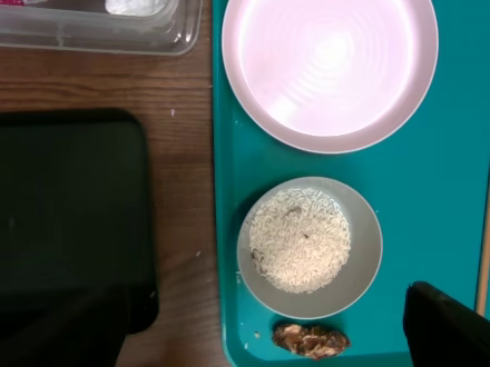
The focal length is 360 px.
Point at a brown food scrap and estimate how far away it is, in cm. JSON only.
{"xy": [315, 343], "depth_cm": 33.1}
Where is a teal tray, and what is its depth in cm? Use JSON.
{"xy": [419, 174], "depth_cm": 34.4}
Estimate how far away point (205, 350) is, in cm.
34.7
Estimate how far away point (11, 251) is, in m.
0.316
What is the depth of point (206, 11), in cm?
31.3
